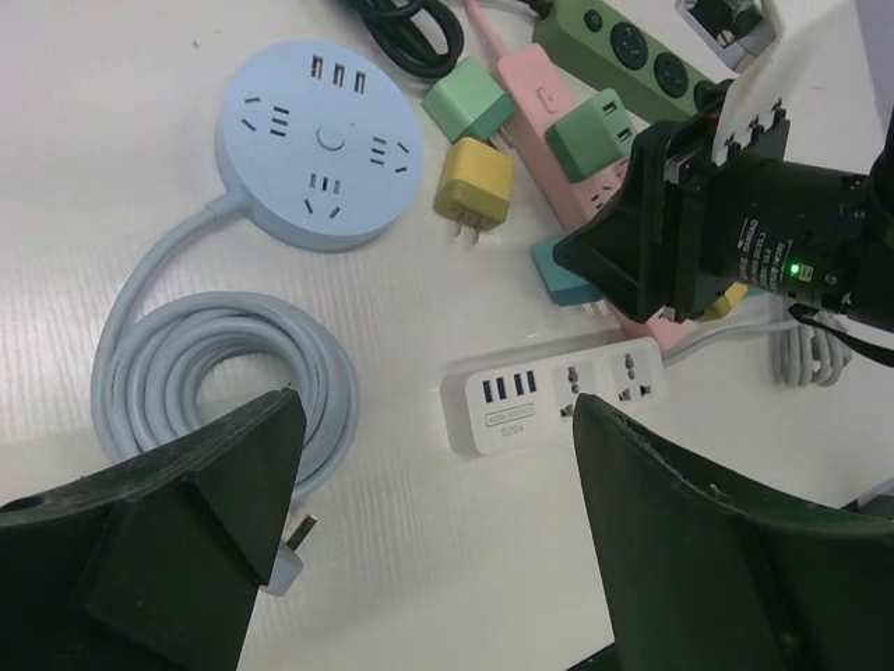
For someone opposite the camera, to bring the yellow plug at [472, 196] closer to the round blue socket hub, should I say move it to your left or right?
right
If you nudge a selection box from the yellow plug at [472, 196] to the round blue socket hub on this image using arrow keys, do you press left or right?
left
